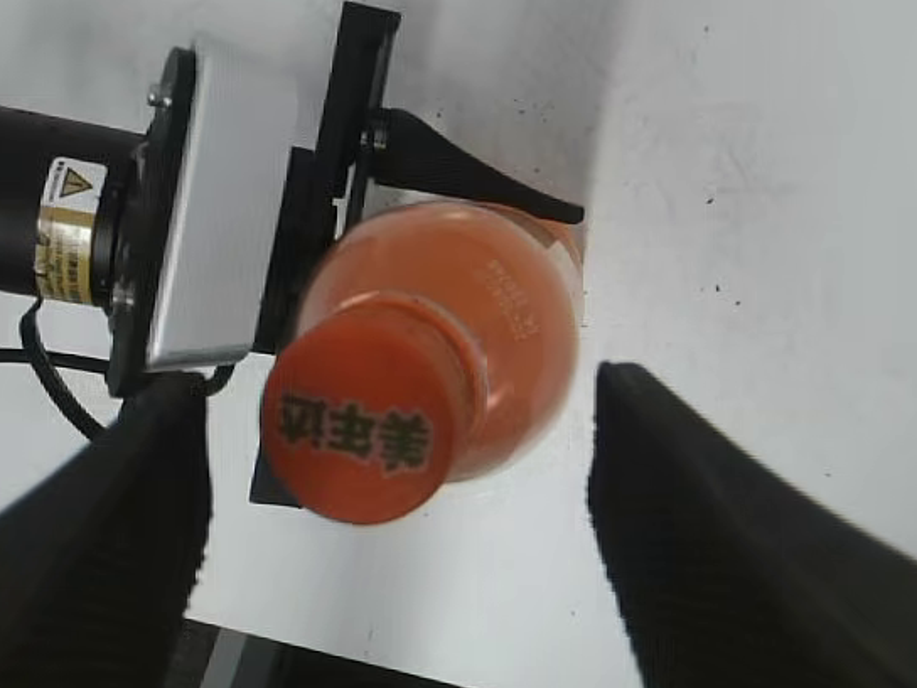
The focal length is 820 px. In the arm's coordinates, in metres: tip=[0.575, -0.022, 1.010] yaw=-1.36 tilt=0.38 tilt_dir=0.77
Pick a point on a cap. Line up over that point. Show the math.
Cap: at (366, 419)
Where the gripper would land: (402, 431)
Error right in the image: about -0.002 m
Error up in the image: about 0.005 m
Image right, in the arm's axes = (cos(yaw), sin(yaw)) = (cos(-1.36), sin(-1.36)) = (0.209, -0.978)
Image up, in the arm's axes = (-sin(yaw), cos(yaw)) = (0.978, 0.209)
Move = error right * image right + error up * image up = -0.002 * (0.209, -0.978) + 0.005 * (0.978, 0.209) = (0.004, 0.003) m
New position = tip + move = (0.575, -0.022) + (0.004, 0.003) = (0.579, -0.019) m
Distance to move = sqrt(0.004^2 + 0.003^2) = 0.005 m
Lined up before moving (within 0.02 m)? 0.005 < 0.02, so yes
